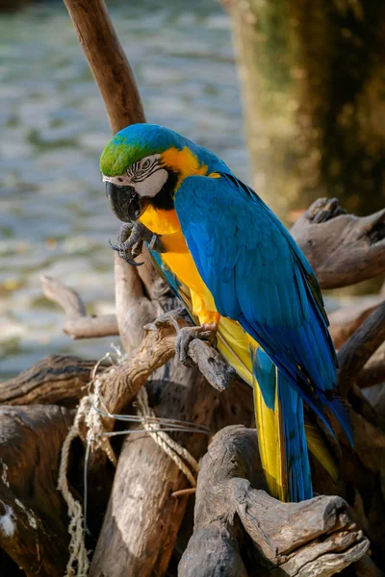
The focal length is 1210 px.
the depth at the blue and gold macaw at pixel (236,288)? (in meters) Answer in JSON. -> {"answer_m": 1.75}
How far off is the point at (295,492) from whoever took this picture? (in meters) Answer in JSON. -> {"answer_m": 1.72}
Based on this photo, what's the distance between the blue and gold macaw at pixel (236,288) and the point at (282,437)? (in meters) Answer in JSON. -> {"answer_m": 0.22}
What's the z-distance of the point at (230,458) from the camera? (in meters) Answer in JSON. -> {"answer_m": 1.76}
